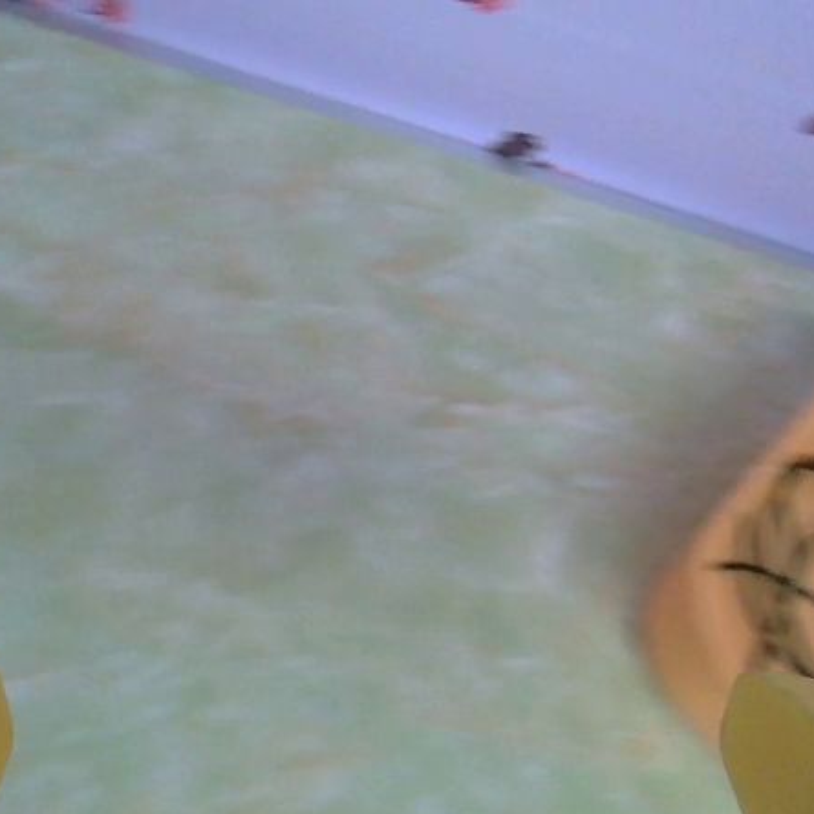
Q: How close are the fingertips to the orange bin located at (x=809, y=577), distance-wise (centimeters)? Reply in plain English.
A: Measured at the fingertips, my distance to the orange bin is 34.0 cm.
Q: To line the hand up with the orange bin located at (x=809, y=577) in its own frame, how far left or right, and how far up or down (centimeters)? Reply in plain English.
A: The in-plane displacement from the gripper axis to the orange bin located at (x=809, y=577) amounts to 21.7 cm right and 15.8 cm down.
